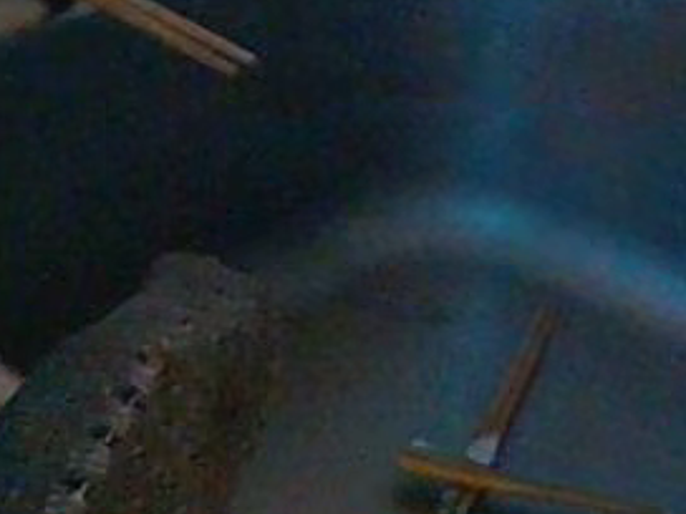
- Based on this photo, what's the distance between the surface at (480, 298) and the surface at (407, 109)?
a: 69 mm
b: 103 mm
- b
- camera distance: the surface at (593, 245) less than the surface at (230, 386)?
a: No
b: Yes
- a
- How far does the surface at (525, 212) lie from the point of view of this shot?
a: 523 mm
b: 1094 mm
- a
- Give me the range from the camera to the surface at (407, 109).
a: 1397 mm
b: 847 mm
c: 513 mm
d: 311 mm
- c
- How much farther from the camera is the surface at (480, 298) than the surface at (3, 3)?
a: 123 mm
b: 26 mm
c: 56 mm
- a
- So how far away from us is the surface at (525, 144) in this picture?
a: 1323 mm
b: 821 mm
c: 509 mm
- c
